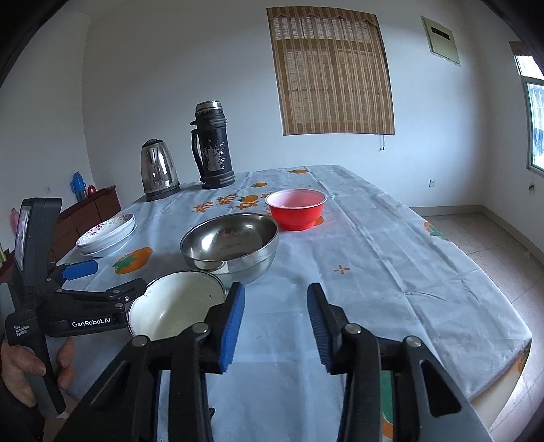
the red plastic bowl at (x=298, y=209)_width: 89mm
